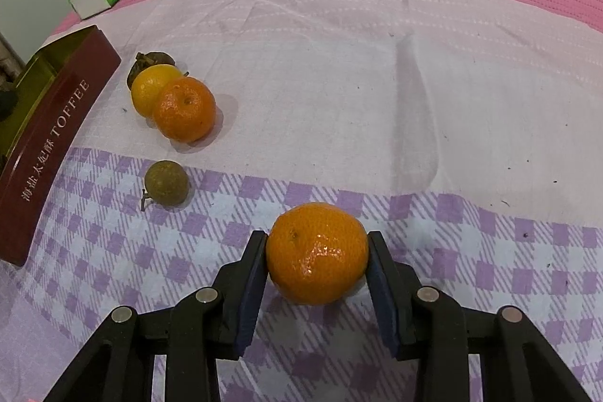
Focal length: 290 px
the orange located at <315, 250>_width (inches):
1.4
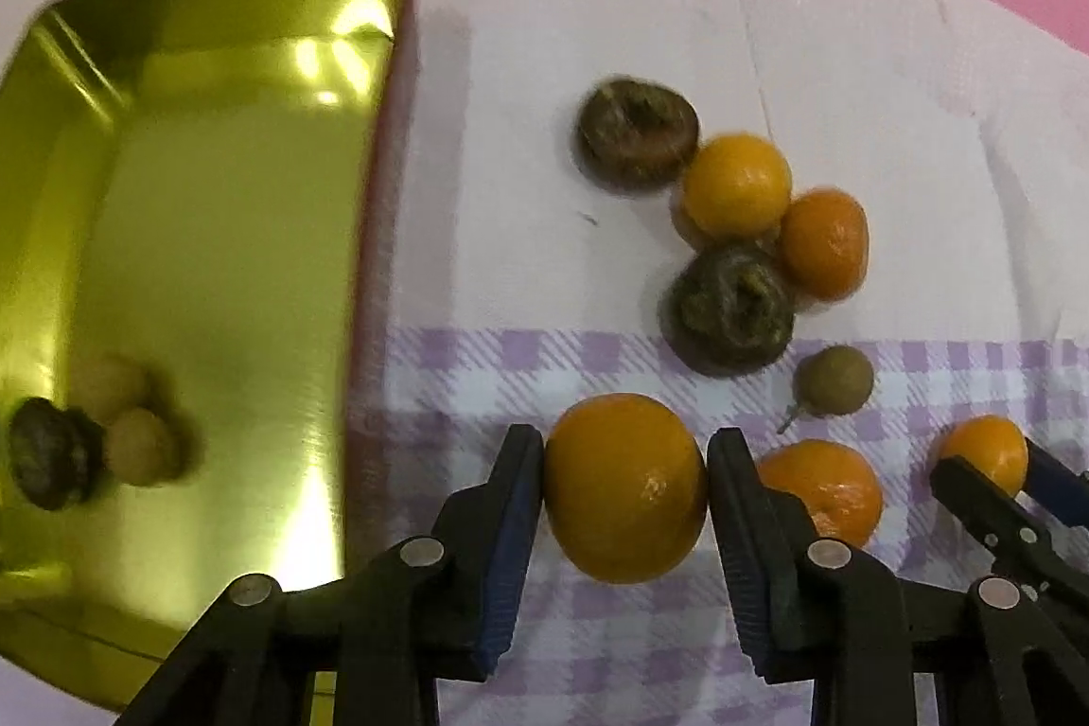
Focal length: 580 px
the round orange citrus fruit located at <738, 181>_width (inches):
1.4
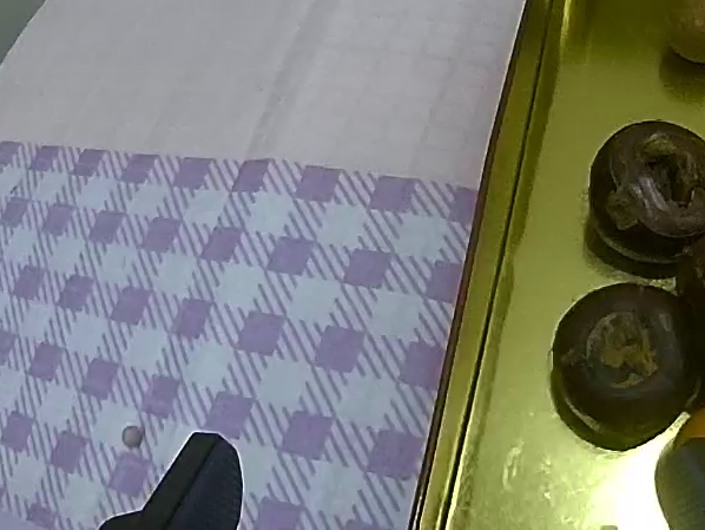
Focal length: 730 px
the dark round fruit located at <620, 346>_width (inches):
1.3
